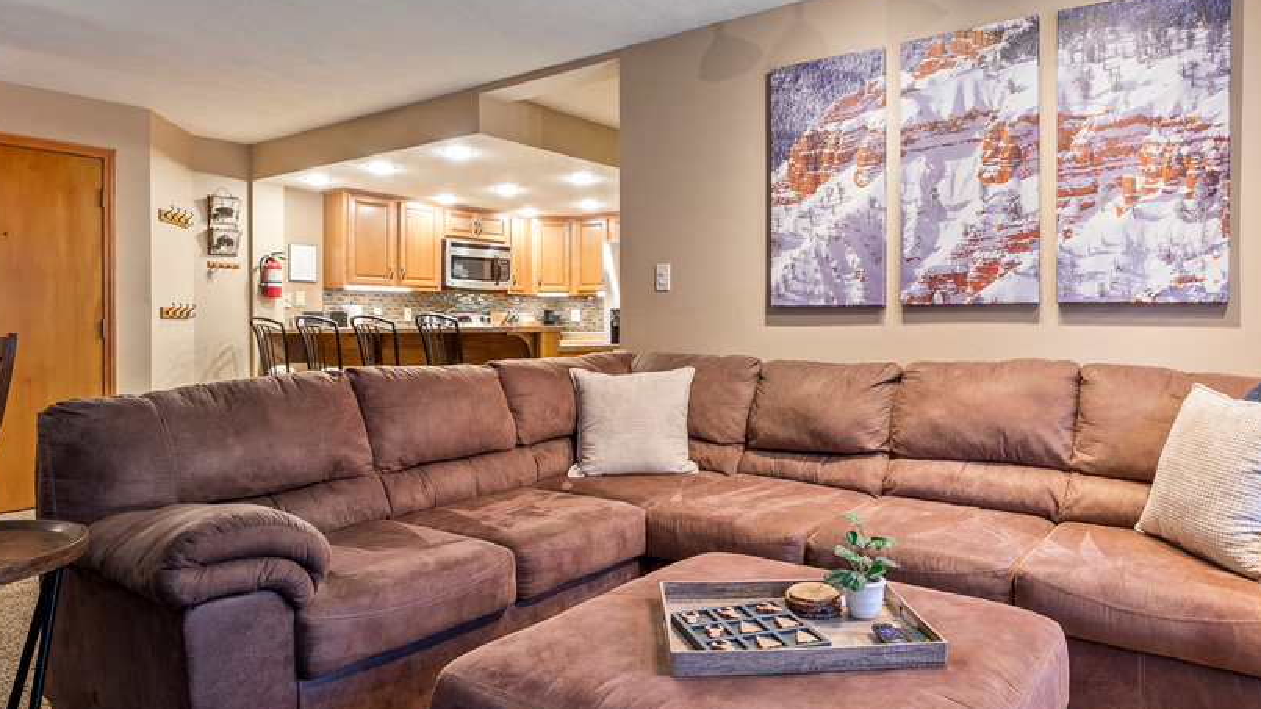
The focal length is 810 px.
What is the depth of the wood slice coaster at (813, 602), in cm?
158.9
